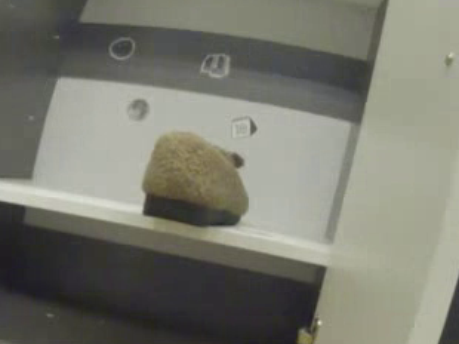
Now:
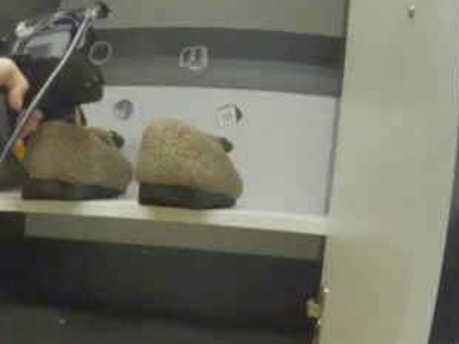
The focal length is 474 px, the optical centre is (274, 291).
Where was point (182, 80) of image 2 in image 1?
[201, 87]
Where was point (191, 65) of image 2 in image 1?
[212, 73]
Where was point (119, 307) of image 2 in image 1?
[108, 308]
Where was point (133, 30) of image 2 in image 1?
[160, 30]
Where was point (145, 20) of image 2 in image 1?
[173, 21]
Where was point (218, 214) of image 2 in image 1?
[220, 231]
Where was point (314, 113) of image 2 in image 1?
[329, 135]
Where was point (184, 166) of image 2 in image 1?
[193, 182]
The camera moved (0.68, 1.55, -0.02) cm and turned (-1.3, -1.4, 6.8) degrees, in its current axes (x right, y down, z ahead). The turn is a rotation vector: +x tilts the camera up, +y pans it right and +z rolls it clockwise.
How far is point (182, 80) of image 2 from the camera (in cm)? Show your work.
Match in image 1: (201, 87)
Lens distortion: too large to triangulate
Depth by eye ≈ 66.9 cm
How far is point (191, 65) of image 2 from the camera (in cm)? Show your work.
Match in image 1: (212, 73)
Lens distortion: too large to triangulate
Depth by eye ≈ 66.3 cm
